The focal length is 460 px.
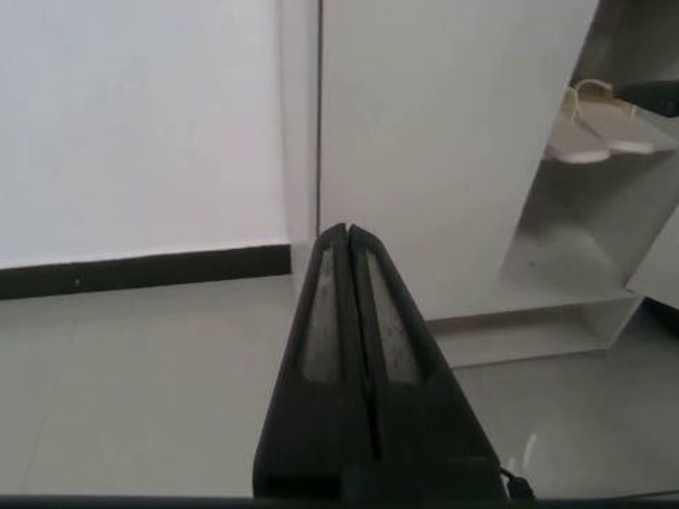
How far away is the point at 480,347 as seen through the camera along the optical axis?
27.40 inches

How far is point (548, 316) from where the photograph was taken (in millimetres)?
740

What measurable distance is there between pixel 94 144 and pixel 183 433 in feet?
1.31

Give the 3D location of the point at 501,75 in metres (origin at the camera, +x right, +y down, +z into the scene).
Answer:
(0.133, -0.149, 0.393)

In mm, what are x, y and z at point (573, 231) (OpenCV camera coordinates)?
(349, -35, 715)

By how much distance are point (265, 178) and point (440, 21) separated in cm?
37.8

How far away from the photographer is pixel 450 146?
0.43 m

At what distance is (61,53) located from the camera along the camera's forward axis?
526mm

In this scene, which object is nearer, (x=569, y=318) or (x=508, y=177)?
(x=508, y=177)

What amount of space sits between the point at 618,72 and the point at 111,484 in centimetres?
82.7

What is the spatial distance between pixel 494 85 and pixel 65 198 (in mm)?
571

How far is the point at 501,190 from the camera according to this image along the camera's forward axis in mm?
472

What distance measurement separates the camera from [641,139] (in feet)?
1.76

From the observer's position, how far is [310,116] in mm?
377

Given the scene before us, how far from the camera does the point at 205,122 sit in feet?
2.00

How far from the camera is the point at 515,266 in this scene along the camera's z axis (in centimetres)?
66.0

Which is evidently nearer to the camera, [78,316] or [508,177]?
[508,177]

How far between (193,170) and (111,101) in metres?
0.14

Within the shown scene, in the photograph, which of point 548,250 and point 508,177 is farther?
point 548,250

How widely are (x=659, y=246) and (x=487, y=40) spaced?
0.38 m

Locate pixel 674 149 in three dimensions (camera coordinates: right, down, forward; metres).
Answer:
(0.375, -0.119, 0.543)
